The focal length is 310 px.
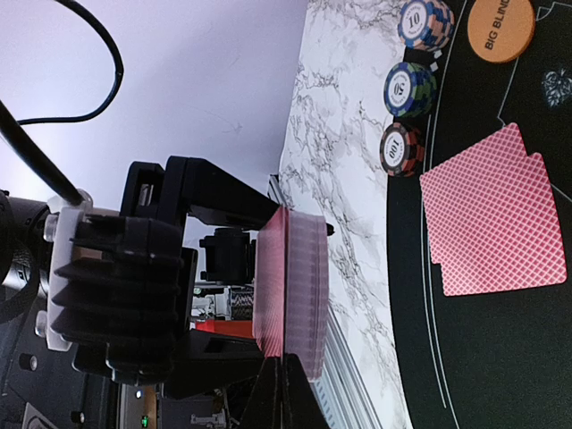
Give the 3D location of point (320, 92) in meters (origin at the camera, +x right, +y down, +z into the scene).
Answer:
(0.056, -0.162, 0.394)

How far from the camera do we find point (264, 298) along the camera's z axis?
0.141 m

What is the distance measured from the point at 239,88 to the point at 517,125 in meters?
0.507

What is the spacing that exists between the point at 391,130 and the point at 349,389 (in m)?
0.268

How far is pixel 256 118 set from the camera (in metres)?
0.594

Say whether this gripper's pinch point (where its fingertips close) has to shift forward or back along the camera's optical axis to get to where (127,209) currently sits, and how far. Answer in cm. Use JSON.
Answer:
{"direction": "forward", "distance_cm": 3.0}

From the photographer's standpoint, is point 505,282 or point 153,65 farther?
point 153,65

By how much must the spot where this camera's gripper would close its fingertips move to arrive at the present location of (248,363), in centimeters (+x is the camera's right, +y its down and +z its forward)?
(-1.5, 1.6, 3.3)

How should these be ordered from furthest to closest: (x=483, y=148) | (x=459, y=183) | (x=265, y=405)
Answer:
1. (x=459, y=183)
2. (x=483, y=148)
3. (x=265, y=405)

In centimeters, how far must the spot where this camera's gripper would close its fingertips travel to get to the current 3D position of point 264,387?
2.3

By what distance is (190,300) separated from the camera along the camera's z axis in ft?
0.575

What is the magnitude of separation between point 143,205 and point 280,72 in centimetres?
49.2

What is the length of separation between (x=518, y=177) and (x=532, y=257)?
0.134 ft

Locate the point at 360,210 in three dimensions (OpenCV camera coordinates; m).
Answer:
(0.080, -0.002, 0.296)

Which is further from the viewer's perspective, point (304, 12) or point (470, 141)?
point (304, 12)

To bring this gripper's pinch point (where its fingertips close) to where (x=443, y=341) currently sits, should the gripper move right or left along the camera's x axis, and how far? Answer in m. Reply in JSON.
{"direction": "right", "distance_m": 0.108}

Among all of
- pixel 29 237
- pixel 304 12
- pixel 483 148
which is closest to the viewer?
pixel 29 237

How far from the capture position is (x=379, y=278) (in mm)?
259

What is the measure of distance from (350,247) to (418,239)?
11.2 centimetres

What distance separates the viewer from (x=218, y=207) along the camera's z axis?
0.135 metres

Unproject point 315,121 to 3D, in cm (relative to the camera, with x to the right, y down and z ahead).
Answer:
(5.1, -12.7, 41.4)

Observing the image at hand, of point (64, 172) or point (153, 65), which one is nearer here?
point (153, 65)

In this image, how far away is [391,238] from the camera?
0.239 m

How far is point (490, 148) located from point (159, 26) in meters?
0.532

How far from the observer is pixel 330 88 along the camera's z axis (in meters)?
0.363

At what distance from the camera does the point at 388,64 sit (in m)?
0.238

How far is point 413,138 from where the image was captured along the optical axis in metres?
0.197
